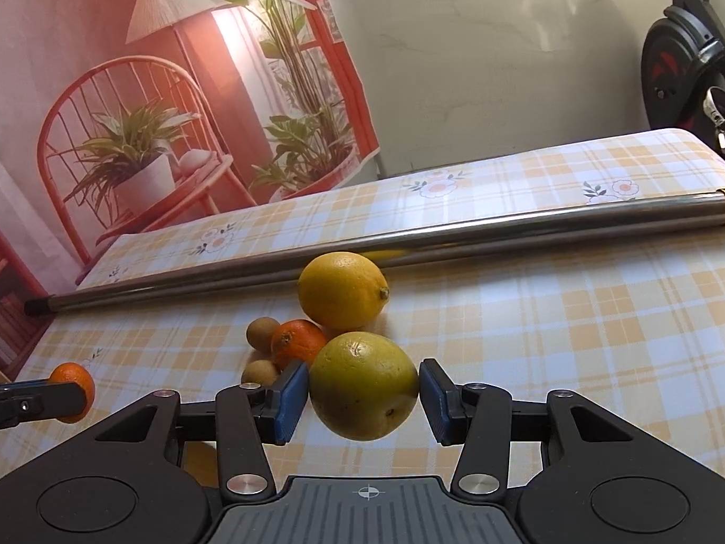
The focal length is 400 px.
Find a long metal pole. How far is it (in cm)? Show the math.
Position in the image: (418, 251)
Edges: (412, 230), (416, 263)
Span in pixels = sqrt((416 - 412)^2 + (263 - 230)^2) = 33 px
Physical span ≈ 2.6 cm
Distance from the camera = focal length * physical span / span in pixels = 400 * 2.6 / 33 = 31.5 cm
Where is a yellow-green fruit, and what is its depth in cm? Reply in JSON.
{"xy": [362, 380], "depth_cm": 13.1}
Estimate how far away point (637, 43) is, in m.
0.929
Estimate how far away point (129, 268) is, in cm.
50.5
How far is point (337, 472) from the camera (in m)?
0.204
